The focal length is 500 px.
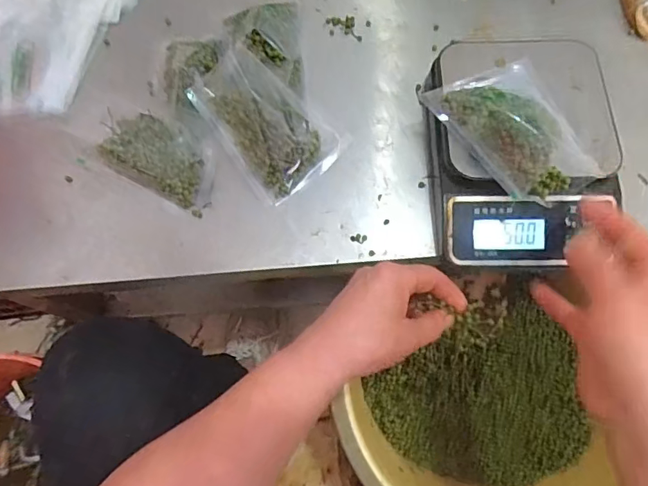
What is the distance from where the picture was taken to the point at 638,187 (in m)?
0.471

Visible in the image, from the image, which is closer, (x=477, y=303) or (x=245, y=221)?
(x=245, y=221)

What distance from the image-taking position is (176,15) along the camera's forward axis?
0.568m

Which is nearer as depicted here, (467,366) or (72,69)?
(72,69)

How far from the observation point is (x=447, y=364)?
592mm

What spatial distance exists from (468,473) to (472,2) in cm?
55.3

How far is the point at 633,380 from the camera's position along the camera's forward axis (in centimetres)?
26.7

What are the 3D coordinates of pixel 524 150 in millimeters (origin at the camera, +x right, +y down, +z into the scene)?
(160, -74, 400)

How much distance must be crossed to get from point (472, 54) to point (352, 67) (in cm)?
12.4

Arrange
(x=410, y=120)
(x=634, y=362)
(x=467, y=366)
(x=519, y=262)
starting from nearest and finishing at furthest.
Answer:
(x=634, y=362) → (x=519, y=262) → (x=410, y=120) → (x=467, y=366)

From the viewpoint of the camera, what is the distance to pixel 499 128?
0.402m

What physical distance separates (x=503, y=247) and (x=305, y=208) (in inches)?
7.10

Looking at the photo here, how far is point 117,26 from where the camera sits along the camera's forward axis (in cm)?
56.0

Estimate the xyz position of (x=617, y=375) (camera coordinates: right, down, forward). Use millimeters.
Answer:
(160, 73, 274)

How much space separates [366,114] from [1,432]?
69.1 cm

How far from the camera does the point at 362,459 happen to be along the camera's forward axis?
1.624ft

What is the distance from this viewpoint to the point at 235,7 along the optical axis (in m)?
0.569

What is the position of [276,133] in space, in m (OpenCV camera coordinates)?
(-0.044, -0.100, 0.460)

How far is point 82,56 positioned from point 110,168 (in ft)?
0.488

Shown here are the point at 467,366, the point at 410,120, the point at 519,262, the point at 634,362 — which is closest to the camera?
the point at 634,362

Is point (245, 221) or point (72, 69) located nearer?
point (245, 221)

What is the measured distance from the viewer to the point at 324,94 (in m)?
0.513

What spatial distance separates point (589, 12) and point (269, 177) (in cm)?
39.7
